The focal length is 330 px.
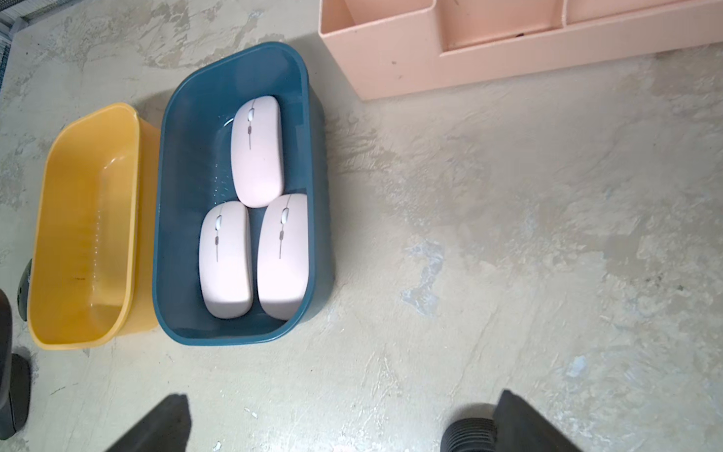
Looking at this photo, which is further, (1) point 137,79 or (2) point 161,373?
(1) point 137,79

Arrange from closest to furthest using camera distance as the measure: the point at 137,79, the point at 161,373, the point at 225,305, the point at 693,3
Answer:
the point at 693,3 → the point at 225,305 → the point at 161,373 → the point at 137,79

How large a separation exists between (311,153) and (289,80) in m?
0.113

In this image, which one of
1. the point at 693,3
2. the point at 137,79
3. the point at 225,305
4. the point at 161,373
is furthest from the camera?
the point at 137,79

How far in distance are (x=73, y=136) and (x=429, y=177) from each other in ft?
1.410

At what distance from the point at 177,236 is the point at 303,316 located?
16.8cm

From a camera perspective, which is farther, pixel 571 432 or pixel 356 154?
pixel 356 154

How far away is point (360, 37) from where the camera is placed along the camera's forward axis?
246 mm

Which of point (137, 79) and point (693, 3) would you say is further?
point (137, 79)

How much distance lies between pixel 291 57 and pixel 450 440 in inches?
12.30

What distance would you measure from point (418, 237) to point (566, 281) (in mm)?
112

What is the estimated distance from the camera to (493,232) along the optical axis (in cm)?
27.4

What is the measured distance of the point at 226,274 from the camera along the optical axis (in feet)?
1.034

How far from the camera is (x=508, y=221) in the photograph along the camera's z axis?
27.3 cm

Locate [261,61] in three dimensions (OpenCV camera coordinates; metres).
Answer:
(-0.096, -0.145, 0.313)

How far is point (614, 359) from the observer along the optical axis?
0.774 ft

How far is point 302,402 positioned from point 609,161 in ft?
1.011

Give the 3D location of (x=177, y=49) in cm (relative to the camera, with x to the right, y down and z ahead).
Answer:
(-25.6, -22.8, 45.0)

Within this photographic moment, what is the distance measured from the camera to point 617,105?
26.6 cm

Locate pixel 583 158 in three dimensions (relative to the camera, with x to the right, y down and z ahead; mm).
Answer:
(168, -47, 266)

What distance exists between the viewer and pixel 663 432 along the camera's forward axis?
22.1cm

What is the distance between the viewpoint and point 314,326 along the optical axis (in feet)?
1.003

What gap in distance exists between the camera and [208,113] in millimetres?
359
